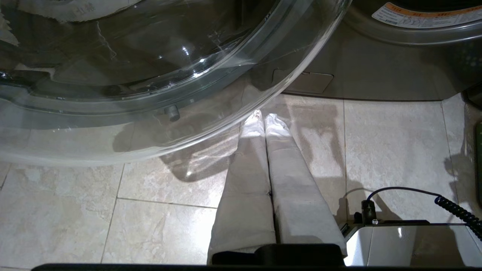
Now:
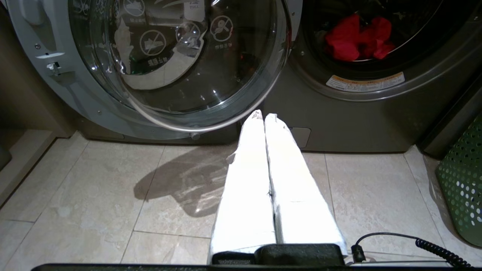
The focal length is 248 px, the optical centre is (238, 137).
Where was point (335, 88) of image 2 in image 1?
[383, 22]
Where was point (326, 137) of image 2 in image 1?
[351, 84]
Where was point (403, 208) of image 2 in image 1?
[426, 172]
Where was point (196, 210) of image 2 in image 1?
[187, 173]
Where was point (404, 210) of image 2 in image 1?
[426, 175]
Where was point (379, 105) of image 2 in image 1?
[440, 50]
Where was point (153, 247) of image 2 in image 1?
[142, 216]
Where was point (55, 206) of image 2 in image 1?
[21, 168]
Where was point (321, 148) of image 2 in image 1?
[340, 95]
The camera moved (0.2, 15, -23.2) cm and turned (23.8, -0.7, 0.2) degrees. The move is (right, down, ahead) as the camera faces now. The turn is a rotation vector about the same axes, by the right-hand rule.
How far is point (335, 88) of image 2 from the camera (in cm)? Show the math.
In image 1: (383, 22)
Lens distortion: small
Corrected for the turn = (383, 22) rotated by (-23.8, 0.7, -0.2) degrees = (373, 132)
Disparity in y = 132 − 88 = 44 px
Pixels from centre = 132 − 137 = -5 px
Depth = (focal length × move down − pixels from centre × move ahead) ÷ disparity = (248 × 15 − (-5) × (-23.2)) ÷ 44 = (3720 − 116) ÷ 44 = 3604 ÷ 44 = 81.9 cm
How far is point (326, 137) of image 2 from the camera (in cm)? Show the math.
In image 1: (351, 84)
Lens distortion: small
Corrected for the turn = (351, 84) rotated by (-23.8, 0.7, -0.2) degrees = (355, 188)
Disparity in y = 188 − 137 = 51 px
Pixels from centre = 188 − 137 = 51 px
Depth = (focal length × move down − pixels from centre × move ahead) ÷ disparity = (248 × 15 − 51 × (-23.2)) ÷ 51 = (3720 − (-1183.2)) ÷ 51 = 4903.2 ÷ 51 = 96.1 cm
